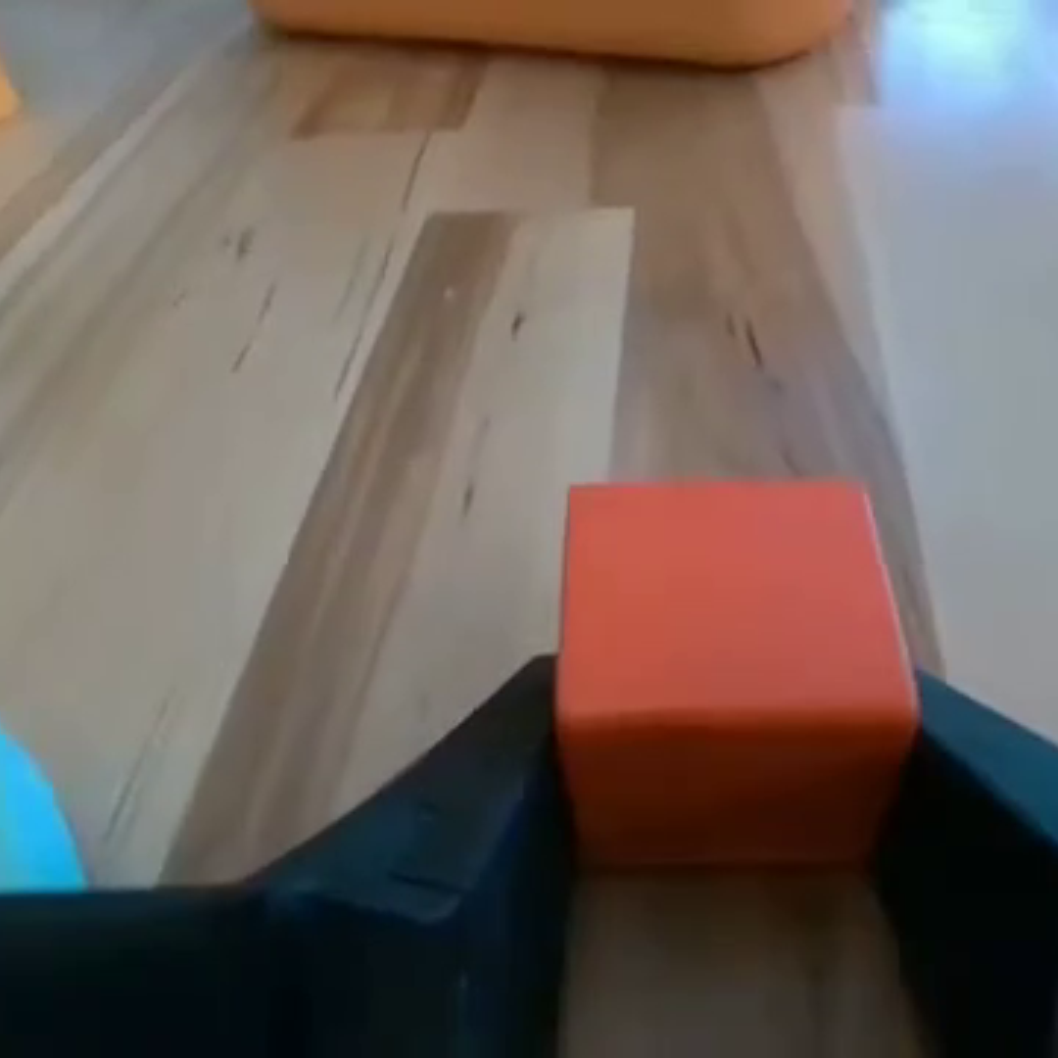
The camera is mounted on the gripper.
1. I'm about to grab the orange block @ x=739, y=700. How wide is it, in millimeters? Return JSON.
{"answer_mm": 31}
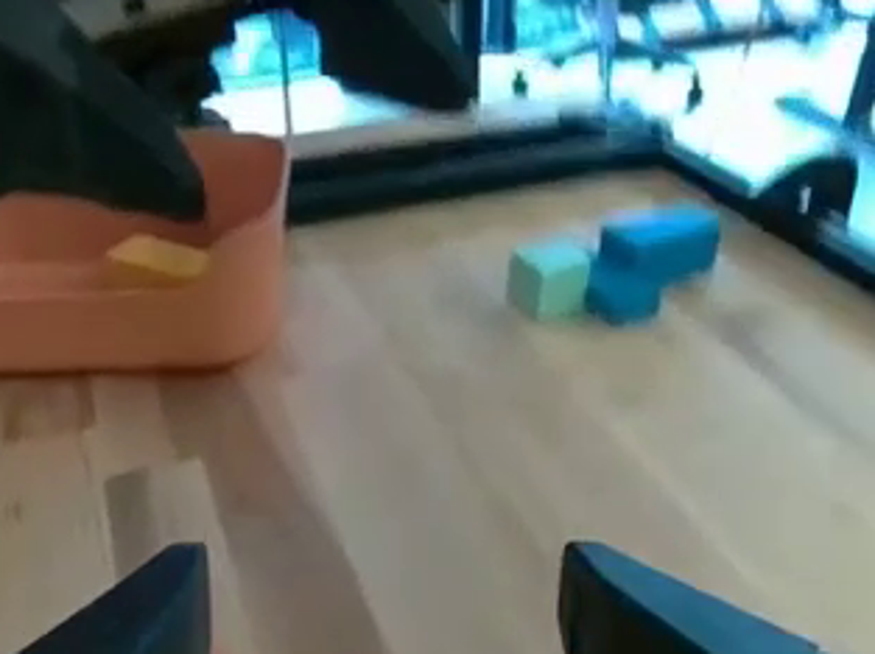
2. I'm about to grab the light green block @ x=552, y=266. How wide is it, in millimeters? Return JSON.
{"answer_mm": 42}
